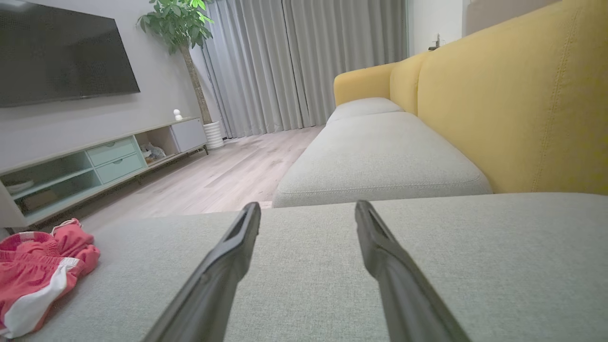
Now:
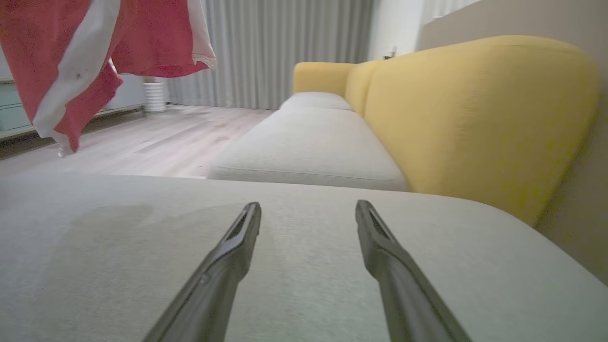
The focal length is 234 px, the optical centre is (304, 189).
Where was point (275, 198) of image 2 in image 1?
[349, 222]
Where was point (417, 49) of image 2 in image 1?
[467, 32]
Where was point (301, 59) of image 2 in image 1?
[338, 70]
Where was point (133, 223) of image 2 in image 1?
hidden
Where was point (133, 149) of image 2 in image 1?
[203, 185]
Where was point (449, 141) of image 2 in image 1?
[538, 127]
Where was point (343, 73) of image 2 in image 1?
[385, 75]
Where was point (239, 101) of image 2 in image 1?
[285, 124]
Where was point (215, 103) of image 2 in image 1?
[265, 130]
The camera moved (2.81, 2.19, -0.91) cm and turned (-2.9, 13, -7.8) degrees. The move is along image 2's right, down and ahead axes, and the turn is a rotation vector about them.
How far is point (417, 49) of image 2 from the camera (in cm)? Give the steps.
Same point in image 1: (467, 32)
Lens distortion: too large to triangulate
Depth by eye ≈ 153.3 cm
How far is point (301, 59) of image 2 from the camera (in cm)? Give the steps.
Same point in image 1: (338, 70)
Lens distortion: small
Corrected for the turn = (338, 70) rotated by (2.9, -13, 7.8) degrees = (302, 59)
Parallax in x = 302 − 301 = 1 px, too small to triangulate
Depth by eye ≈ 332.3 cm
